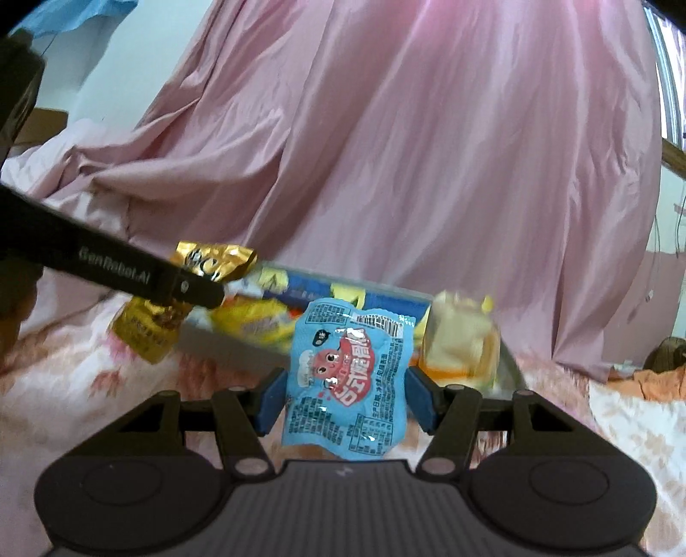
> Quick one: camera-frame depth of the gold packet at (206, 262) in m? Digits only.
0.197
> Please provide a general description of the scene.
A black gripper is positioned over a floral-patterned fabric surface, with several packaged items in view, some of them in a shallow container. Another black robotic gripper or arm extends from the left beside a shiny packet. A large pink curtain hangs in the background.
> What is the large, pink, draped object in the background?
It is a curtain.
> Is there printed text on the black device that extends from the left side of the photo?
Yes, printed text is visible on the black device.
